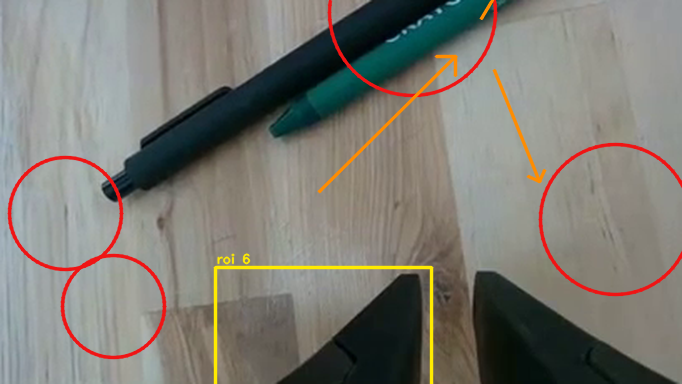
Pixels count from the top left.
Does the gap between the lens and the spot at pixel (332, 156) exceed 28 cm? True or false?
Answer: False
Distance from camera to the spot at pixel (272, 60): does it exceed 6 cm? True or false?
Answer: True
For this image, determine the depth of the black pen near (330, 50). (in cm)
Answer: 13.9
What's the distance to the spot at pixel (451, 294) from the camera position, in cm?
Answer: 12.5
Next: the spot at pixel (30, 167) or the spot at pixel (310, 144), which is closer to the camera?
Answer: spot at pixel (310, 144)
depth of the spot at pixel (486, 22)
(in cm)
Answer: 13.4
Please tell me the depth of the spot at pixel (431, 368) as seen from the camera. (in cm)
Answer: 12.3
